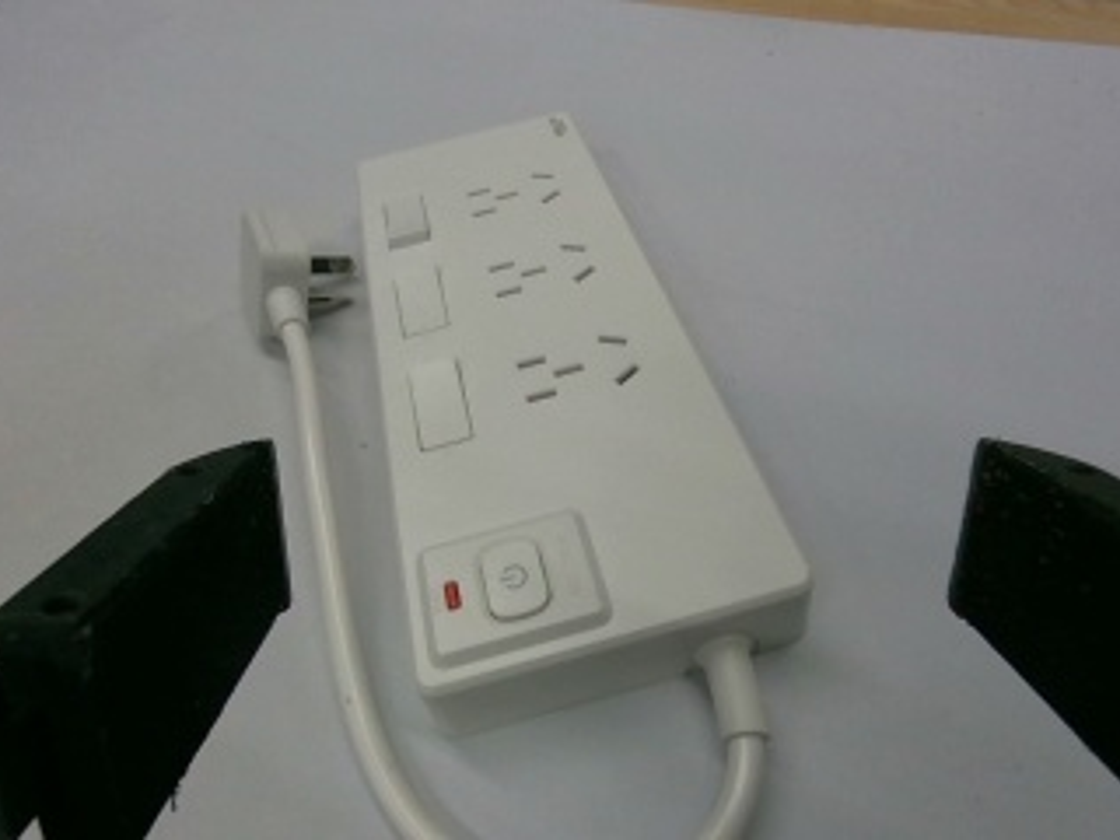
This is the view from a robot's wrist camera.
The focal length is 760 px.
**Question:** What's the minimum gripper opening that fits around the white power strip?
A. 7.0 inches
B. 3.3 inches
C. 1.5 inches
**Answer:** B

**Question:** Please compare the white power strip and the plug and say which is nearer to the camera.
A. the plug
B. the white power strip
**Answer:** B

